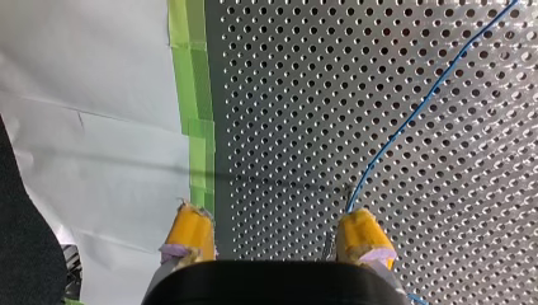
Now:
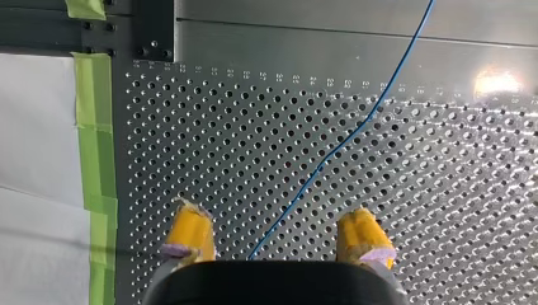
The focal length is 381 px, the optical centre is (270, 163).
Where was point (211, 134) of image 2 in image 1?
[311, 42]
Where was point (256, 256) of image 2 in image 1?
[361, 175]
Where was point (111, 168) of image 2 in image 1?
[206, 89]
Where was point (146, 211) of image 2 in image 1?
[244, 133]
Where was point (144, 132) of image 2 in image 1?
[239, 47]
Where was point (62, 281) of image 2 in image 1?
[164, 206]
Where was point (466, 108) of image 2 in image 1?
out of view
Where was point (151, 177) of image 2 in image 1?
[248, 96]
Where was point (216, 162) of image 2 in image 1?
[317, 74]
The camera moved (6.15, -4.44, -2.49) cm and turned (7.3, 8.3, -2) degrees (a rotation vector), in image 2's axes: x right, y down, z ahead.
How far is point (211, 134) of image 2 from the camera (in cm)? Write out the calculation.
Match in image 1: (311, 42)
Lens distortion: small
Corrected for the turn = (311, 42) rotated by (-7.3, -8.3, 2) degrees = (258, 95)
Parallax in x = 258 - 211 = 47 px
Pixels from centre = 258 - 270 = -12 px
Depth = (focal length × move right - pixels from centre × move ahead) / parallax = (381 × 6.15 - (-12) × (-2.49)) / 47 = (2343.15 - 29.88) / 47 = 2313.27 / 47 = 49.2 cm
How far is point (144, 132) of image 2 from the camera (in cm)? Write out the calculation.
Match in image 1: (239, 47)
Lens distortion: small
Corrected for the turn = (239, 47) rotated by (-7.3, -8.3, 2) degrees = (187, 95)
Parallax in x = 187 - 144 = 43 px
Pixels from centre = 187 - 270 = -83 px
Depth = (focal length × move right - pixels from centre × move ahead) / parallax = (381 × 6.15 - (-83) × (-2.49)) / 43 = (2343.15 - 206.67) / 43 = 2136.48 / 43 = 49.7 cm
